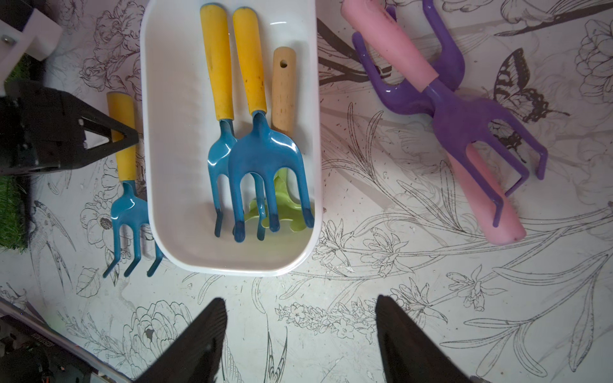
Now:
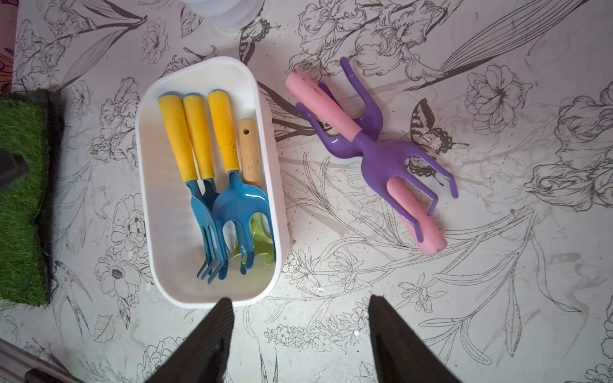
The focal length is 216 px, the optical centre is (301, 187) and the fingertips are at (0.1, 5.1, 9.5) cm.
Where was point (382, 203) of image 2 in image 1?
[442, 176]
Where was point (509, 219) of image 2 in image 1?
[604, 213]
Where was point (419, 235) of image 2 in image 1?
[496, 218]
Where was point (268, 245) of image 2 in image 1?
[293, 210]
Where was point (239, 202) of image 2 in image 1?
[264, 152]
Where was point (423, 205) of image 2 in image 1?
[495, 184]
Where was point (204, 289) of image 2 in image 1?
[210, 253]
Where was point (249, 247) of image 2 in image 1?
[272, 208]
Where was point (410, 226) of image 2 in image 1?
[491, 206]
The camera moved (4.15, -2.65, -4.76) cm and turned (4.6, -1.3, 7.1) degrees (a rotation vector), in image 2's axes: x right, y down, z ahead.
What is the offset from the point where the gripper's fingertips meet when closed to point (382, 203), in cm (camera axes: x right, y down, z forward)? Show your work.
Match in image 1: (442, 176)
Lens distortion: small
Without the rotation = (442, 176) rotated by (-4.6, 1.3, -7.1) degrees = (447, 175)
Shift in x = 447 - 382 = 65 px
Pixels from centre = 447 - 301 = 146 px
Depth = (focal length * move right - pixels from centre * move ahead) / shift = (216 * 4.15 - 146 * (-4.76)) / 65 = (896.4 - (-694.96)) / 65 = 1591.36 / 65 = 24.5 cm
Right of the camera ≈ 9.3 cm
Down from the camera ≈ 1.7 cm
From the fingertips = (right, down, depth) - fingertips = (9.3, 1.7, 24.5) - (0.1, 5.1, 9.5) = (9.2, -3.4, 15.0) cm
Between the fingers? no
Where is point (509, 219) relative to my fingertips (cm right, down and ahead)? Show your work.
Match in image 1: (604, 213)
Lens distortion: small
Without the rotation = (604, 213) rotated by (-4.6, 1.3, -7.1) degrees = (623, 192)
Shift in x = 623 - 509 = 114 px
Pixels from centre = 623 - 301 = 322 px
Depth = (focal length * move right - pixels from centre * move ahead) / shift = (216 * 4.15 - 322 * (-4.76)) / 114 = (896.4 - (-1532.72)) / 114 = 2429.12 / 114 = 21.3 cm
Right of the camera ≈ 20.7 cm
Down from the camera ≈ 2.9 cm
From the fingertips = (right, down, depth) - fingertips = (20.7, 2.9, 21.3) - (0.1, 5.1, 9.5) = (20.6, -2.2, 11.8) cm
Between the fingers? no
